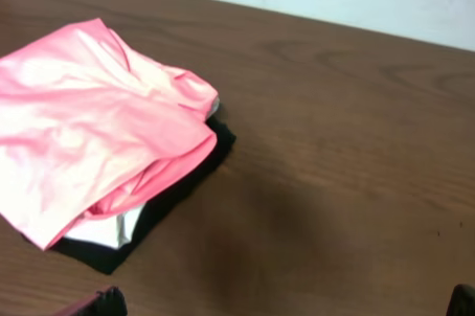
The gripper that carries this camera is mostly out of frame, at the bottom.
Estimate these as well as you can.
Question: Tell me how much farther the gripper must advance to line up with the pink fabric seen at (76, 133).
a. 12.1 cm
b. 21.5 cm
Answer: b

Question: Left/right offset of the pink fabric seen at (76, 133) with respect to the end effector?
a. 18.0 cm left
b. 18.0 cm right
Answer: a

